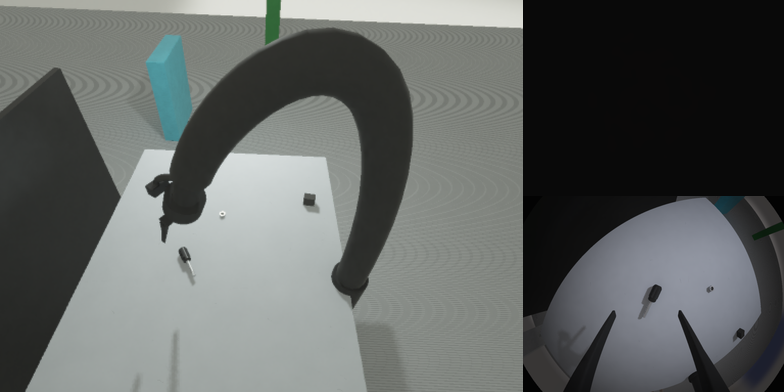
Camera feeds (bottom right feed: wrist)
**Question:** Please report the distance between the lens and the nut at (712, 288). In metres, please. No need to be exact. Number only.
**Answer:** 0.24

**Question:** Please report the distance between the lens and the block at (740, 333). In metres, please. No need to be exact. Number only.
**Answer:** 0.23

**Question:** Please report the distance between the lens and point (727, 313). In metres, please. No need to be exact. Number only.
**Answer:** 0.25

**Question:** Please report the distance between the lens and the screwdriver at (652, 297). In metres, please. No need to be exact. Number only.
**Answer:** 0.22

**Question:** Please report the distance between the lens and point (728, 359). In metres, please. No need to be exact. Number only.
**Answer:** 1.07

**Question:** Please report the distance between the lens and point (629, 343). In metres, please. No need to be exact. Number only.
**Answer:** 0.26

